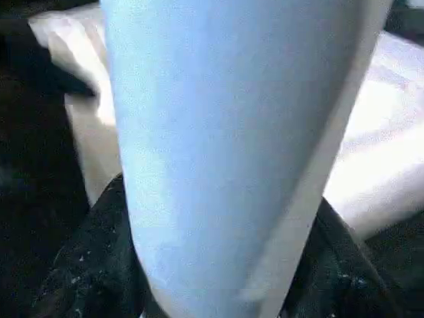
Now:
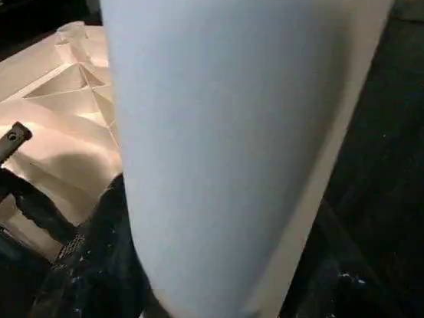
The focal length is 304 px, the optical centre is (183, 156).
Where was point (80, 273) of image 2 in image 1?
on the gripper
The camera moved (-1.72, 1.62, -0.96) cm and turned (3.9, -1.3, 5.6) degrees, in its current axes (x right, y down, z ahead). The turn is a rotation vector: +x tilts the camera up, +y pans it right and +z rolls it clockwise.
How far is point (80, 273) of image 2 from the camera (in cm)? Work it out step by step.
Same point in image 1: it moves with the camera, so can't triangulate
Estimated depth ≈ 5.8 cm
